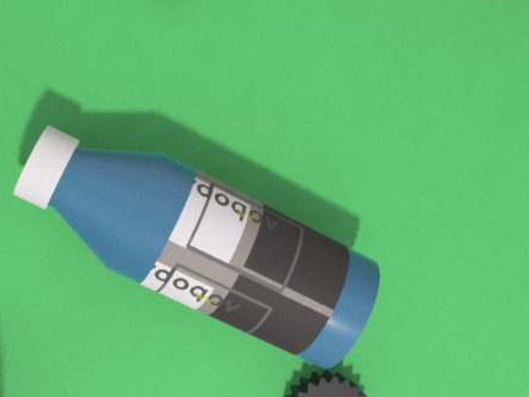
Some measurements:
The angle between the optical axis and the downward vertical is 12°.
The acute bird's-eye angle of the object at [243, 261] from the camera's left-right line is 27°.
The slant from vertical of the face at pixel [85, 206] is 57°.
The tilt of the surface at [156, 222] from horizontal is 2°.
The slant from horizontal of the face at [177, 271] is 32°.
